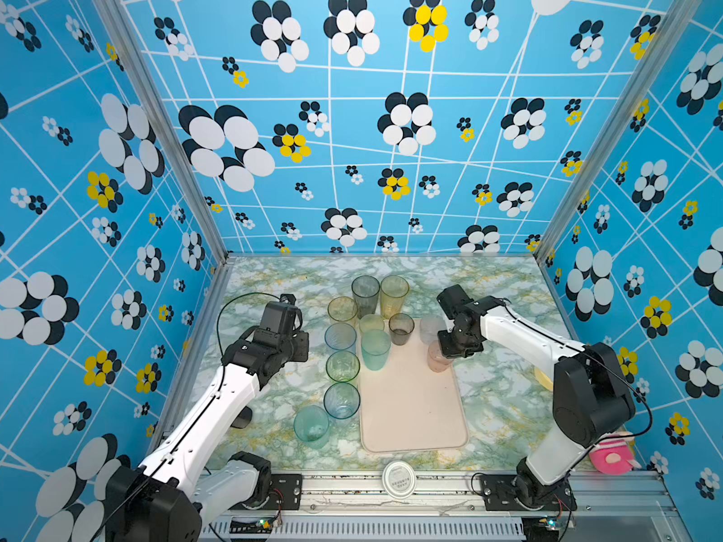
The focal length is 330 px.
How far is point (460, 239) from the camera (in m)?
1.230
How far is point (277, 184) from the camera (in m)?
1.056
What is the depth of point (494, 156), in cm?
97.9
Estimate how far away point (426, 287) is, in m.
1.140
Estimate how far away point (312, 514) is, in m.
0.729
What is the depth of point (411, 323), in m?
0.958
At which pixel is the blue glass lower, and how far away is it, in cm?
(341, 403), 85.8 cm
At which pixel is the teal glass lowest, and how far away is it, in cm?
(312, 425), 84.4 cm
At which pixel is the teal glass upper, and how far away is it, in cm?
(376, 348), 87.0 cm
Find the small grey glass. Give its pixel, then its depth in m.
(401, 324), 0.996 m
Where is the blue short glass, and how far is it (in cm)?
(339, 336), 93.3 cm
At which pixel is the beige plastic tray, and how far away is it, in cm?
(410, 410), 86.5 cm
